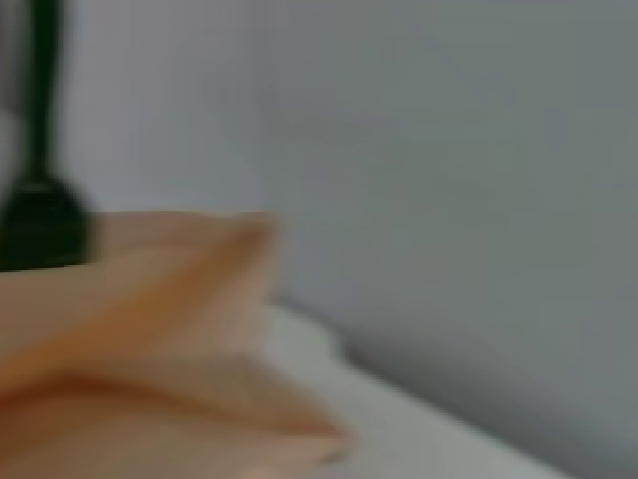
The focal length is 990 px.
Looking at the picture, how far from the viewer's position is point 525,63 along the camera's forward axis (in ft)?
1.532

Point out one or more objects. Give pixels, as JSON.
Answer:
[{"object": "bag", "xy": [33, 367]}]

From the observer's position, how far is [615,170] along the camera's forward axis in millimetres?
439

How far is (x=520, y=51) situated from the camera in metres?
0.467

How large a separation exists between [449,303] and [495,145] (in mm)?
98

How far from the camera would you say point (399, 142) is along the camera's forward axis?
0.559 metres

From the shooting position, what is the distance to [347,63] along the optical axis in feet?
1.908

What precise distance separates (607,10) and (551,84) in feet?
0.163

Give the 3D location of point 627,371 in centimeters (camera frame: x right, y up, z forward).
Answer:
(14.5, -6.2, 46.4)

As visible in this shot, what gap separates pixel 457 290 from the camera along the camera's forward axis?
54.1 cm

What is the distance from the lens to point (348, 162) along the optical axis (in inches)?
23.77

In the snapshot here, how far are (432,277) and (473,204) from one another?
0.183 ft

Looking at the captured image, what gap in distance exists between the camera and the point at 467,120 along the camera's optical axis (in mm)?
510

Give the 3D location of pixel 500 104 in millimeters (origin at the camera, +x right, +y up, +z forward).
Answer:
(90, 67, 487)
